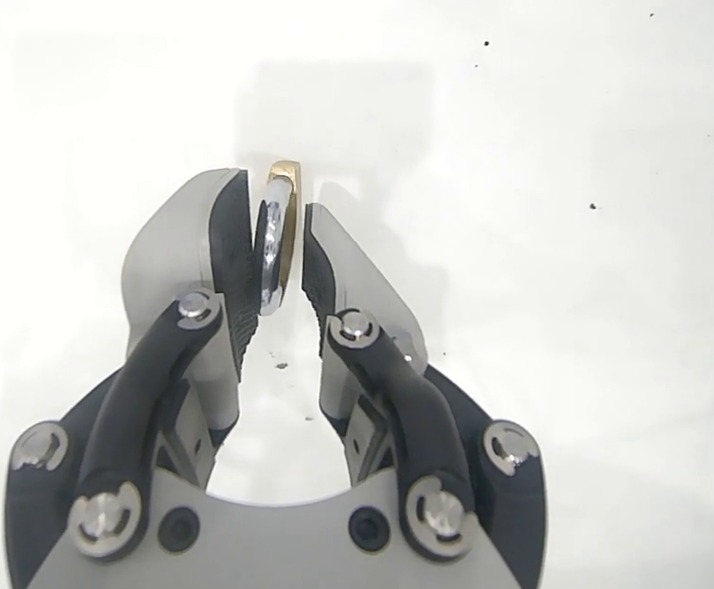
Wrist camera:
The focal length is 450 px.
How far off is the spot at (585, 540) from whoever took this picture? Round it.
23 cm
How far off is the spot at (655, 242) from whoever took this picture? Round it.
18 cm
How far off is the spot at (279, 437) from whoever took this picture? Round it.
20 cm
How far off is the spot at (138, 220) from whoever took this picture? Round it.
16 cm
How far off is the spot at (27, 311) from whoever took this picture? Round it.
17 cm
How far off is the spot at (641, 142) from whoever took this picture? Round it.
17 cm
